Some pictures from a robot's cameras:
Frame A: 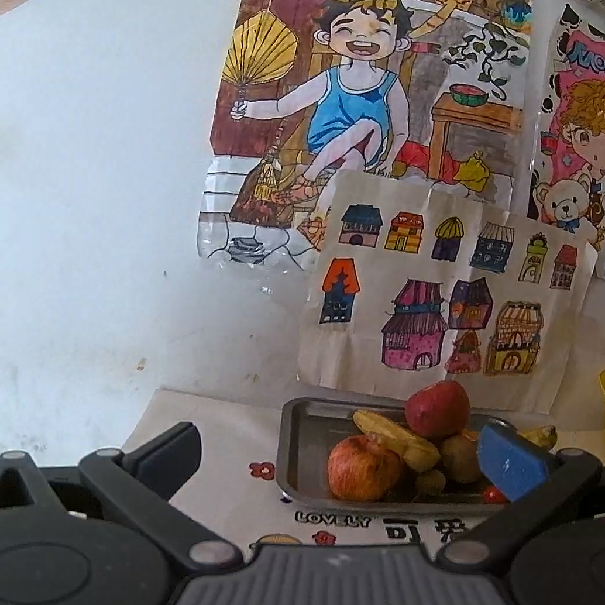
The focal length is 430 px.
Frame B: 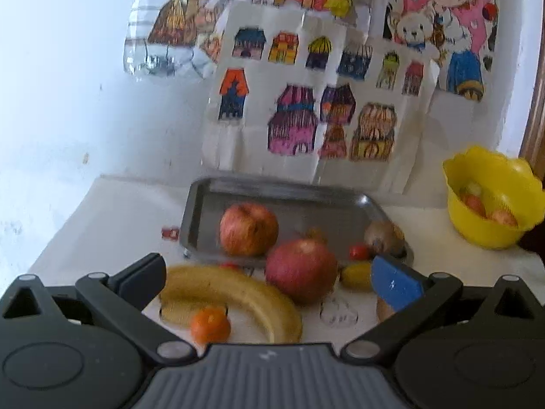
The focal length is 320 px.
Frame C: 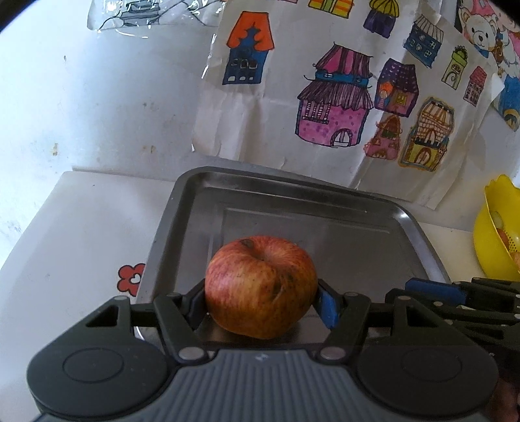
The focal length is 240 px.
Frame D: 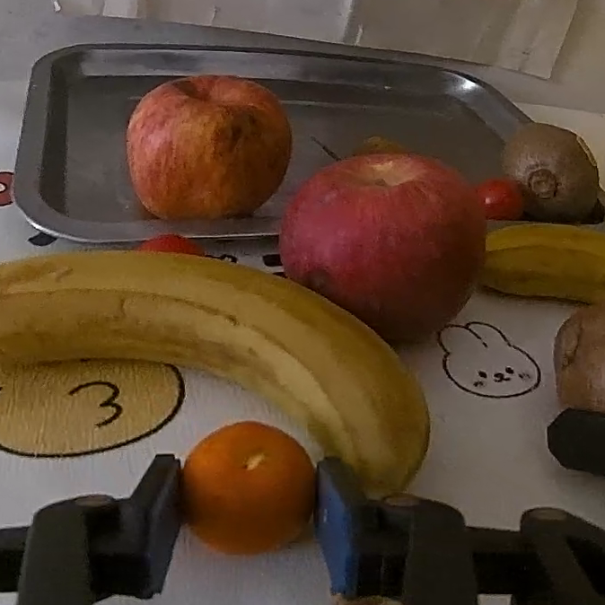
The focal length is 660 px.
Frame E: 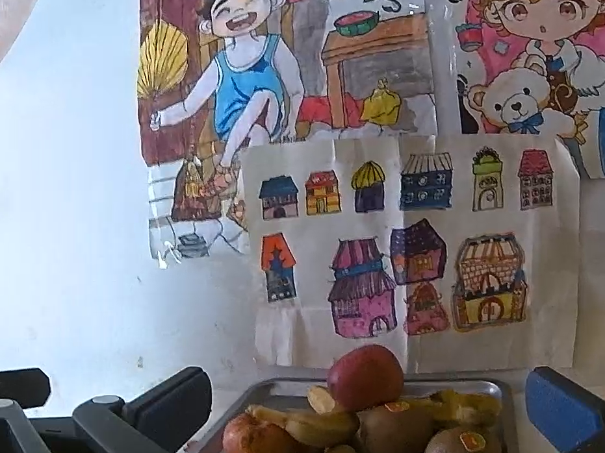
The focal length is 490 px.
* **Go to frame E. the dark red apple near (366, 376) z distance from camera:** 43.8 cm
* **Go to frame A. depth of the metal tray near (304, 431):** 48.9 cm
